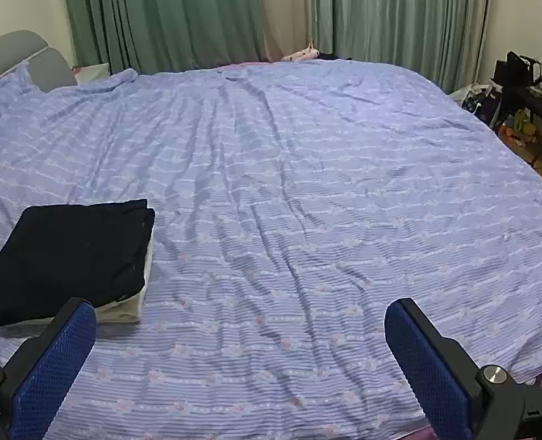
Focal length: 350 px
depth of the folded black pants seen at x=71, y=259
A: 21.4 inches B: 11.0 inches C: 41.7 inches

A

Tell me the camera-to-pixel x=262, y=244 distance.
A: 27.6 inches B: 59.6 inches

A

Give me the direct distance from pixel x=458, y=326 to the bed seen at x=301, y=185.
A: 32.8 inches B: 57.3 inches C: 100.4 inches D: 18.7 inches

D

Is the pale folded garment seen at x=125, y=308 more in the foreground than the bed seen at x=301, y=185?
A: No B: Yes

B

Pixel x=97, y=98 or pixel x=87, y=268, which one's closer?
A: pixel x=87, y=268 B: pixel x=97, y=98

A

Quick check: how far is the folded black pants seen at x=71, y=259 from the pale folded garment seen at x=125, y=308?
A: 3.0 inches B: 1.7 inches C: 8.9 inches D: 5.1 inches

D

